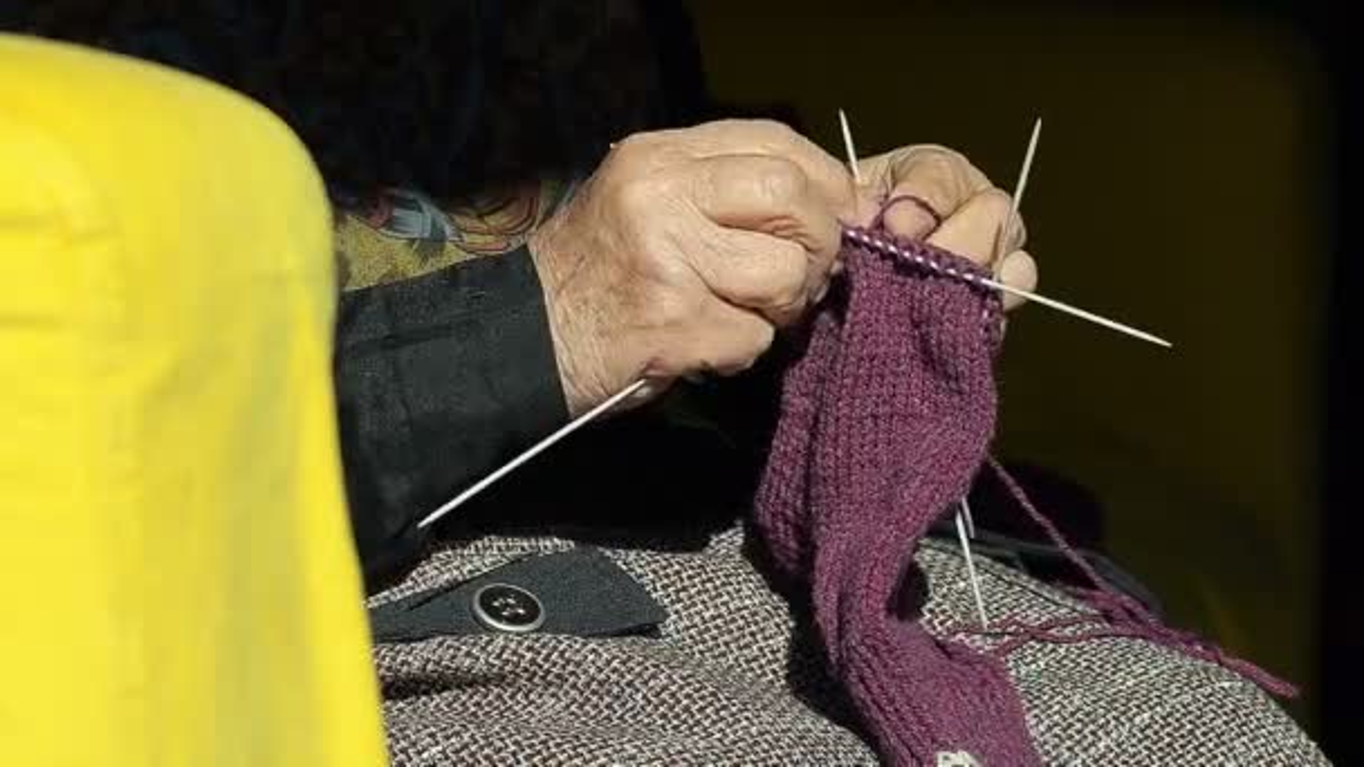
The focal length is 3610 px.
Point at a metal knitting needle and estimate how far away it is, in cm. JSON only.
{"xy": [961, 510], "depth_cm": 121.6}
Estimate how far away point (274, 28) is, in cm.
128.1
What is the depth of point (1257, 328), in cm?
161.5
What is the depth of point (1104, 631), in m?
1.27
